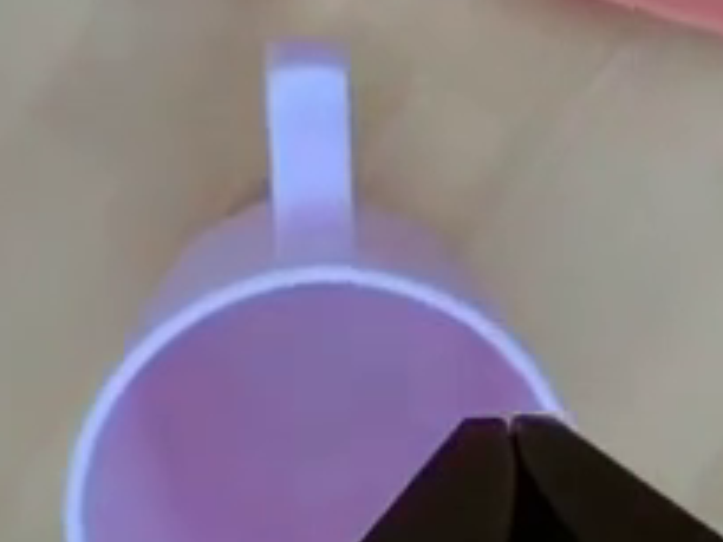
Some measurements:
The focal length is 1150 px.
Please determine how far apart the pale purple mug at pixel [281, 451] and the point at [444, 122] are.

88 mm

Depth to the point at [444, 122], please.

278 mm

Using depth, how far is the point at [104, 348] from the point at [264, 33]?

86 mm

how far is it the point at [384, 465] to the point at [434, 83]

91 mm

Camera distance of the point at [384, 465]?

268 mm

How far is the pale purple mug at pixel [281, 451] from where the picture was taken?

260 mm

